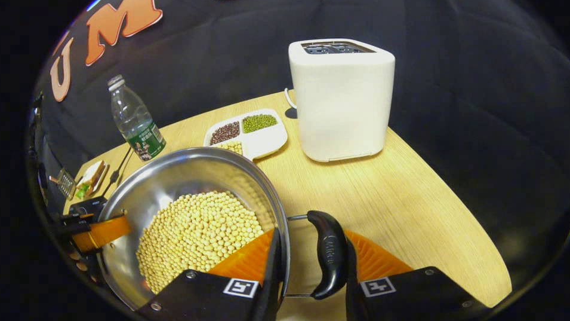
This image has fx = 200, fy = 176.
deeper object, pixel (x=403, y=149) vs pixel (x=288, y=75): Pixel (x=288, y=75).
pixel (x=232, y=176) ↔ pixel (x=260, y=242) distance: 99 millimeters.
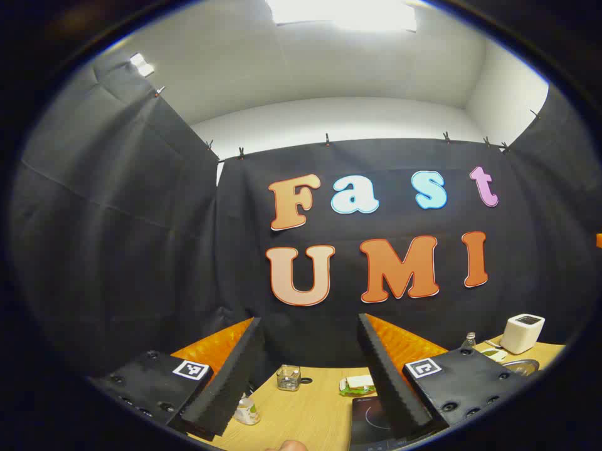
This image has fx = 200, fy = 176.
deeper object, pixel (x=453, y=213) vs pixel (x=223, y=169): Pixel (x=223, y=169).
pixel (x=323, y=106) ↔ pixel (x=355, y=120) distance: 430 millimeters.
